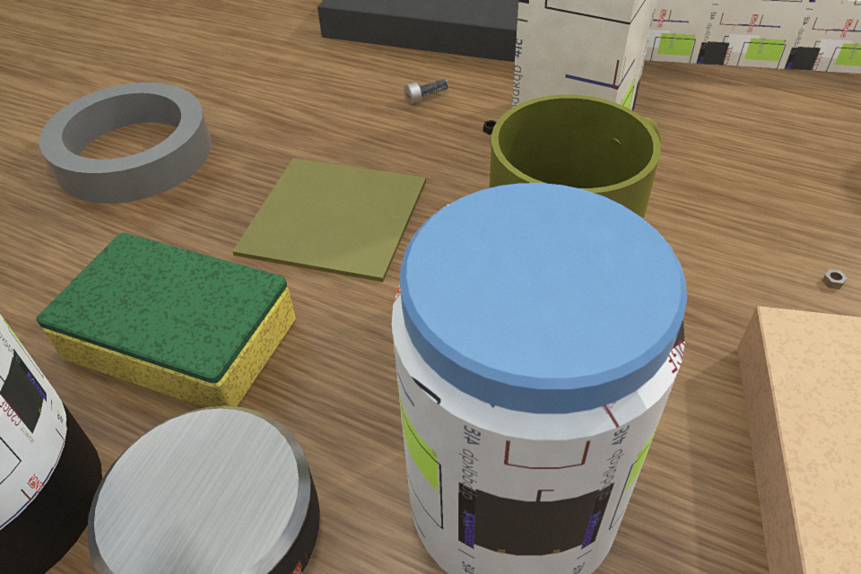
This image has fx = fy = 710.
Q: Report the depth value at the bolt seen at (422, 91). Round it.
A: 51 centimeters.
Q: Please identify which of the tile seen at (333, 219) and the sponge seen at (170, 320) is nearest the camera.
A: The sponge.
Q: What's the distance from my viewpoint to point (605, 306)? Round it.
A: 19 centimeters.
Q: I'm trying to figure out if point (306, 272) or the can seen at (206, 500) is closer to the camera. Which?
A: The can seen at (206, 500).
